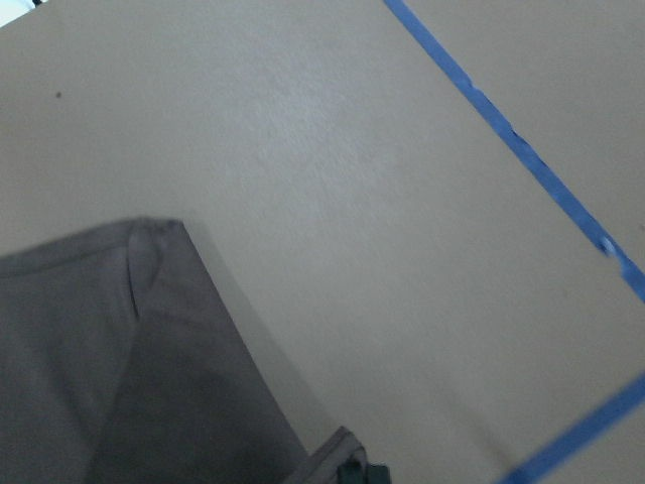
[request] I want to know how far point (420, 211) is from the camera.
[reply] 25.8 centimetres
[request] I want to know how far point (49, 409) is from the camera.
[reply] 24.2 centimetres
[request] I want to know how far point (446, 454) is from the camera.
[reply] 22.0 centimetres
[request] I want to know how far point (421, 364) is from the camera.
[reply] 23.4 centimetres
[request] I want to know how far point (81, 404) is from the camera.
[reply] 24.0 centimetres
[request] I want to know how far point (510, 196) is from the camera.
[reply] 25.7 centimetres
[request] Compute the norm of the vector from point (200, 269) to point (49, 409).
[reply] 10.5 centimetres
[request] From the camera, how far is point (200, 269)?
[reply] 25.5 centimetres
